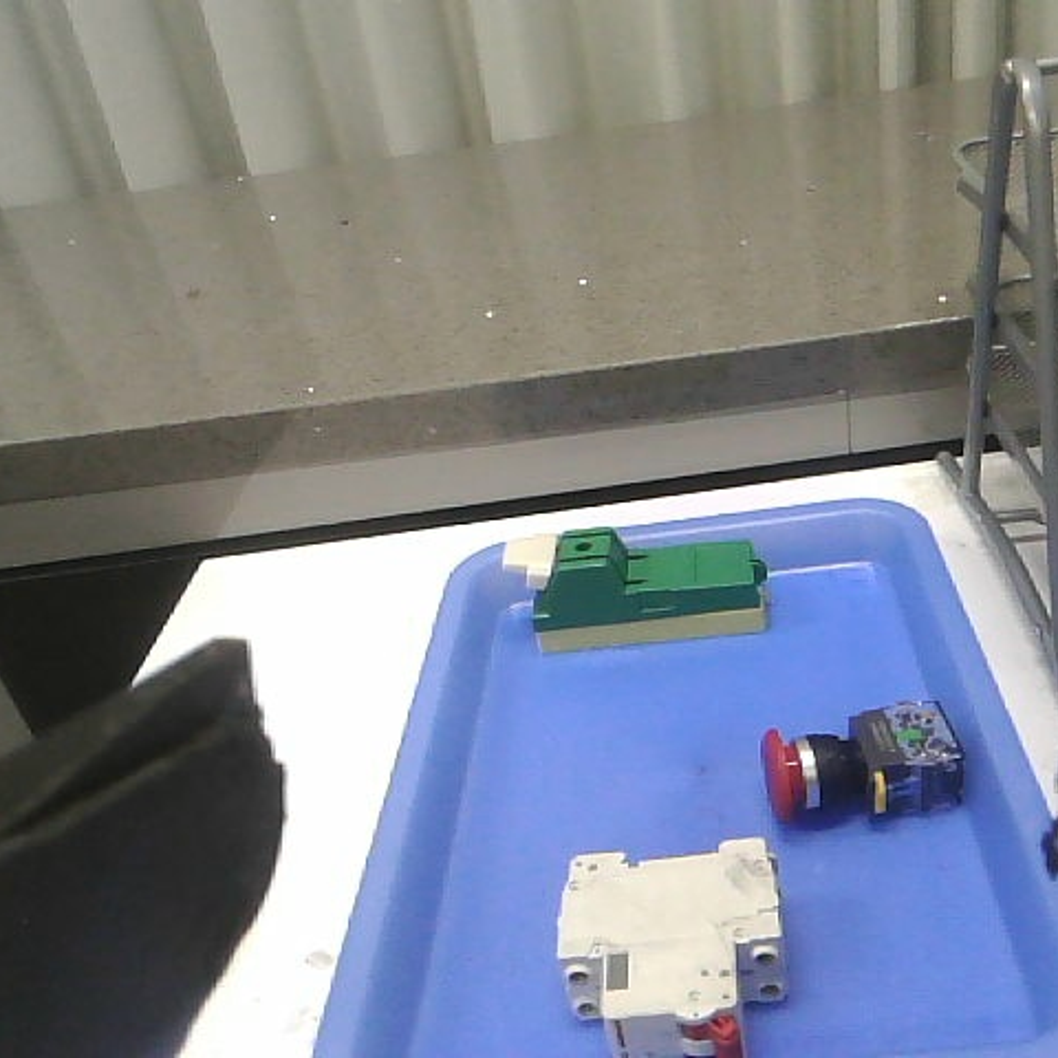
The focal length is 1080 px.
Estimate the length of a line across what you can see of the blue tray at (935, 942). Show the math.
True size ≈ 25.7 cm
Edges: (393, 779), (1032, 779)
Size in pixels = 1032 − 393 = 639 px
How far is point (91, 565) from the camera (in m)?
0.695
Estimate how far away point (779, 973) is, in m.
0.367
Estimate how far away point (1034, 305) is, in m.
0.427
